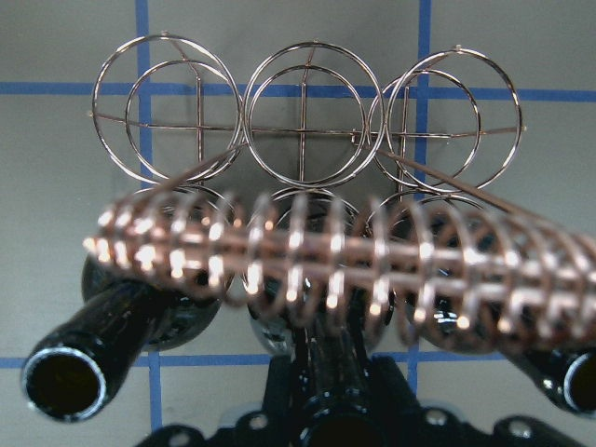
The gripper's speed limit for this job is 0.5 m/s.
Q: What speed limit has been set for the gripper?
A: The gripper's speed limit is 0.5 m/s.
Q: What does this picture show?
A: It shows dark glass bottles in a metal wire rack on a grey surface with blue lines, with a coppery coiled wire handle close to the camera.
Q: Where along the depth axis is the coiled handle at (326,262), counting from the camera?
A: about 5.7 in
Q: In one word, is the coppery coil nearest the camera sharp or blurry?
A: Blurry
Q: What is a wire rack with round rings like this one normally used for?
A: It is normally used to hold bottles upright and carry them.
Q: What's the distance from my viewpoint to the spot at (419,431)?
A: about 4.2 in
